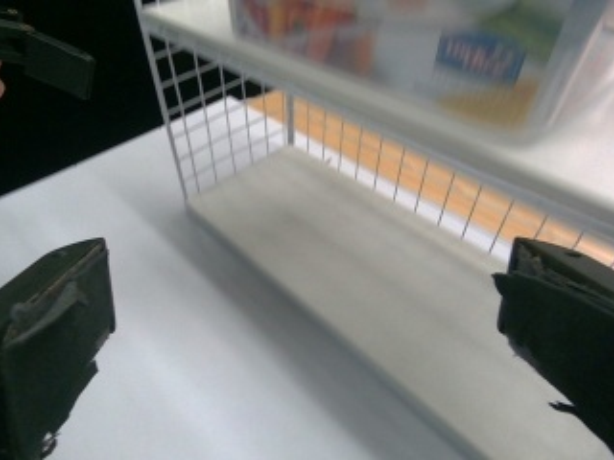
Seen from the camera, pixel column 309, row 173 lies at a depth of 46.9cm.
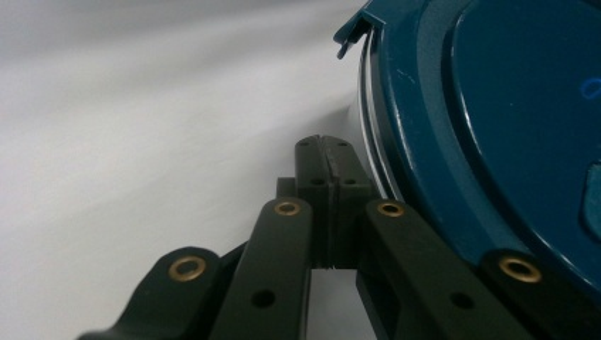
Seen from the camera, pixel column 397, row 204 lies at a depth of 7.9cm.
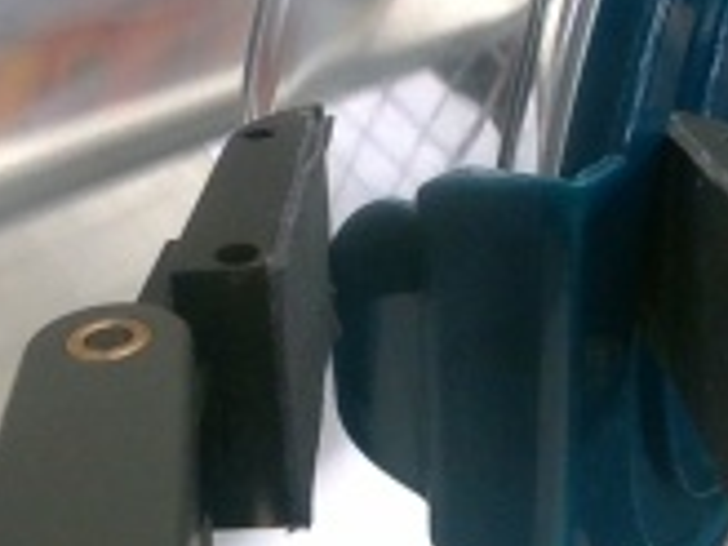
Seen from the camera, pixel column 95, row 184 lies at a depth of 46.2cm.
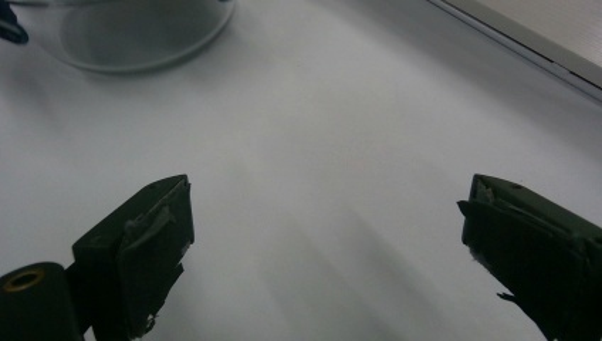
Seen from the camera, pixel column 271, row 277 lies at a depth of 12.6cm.
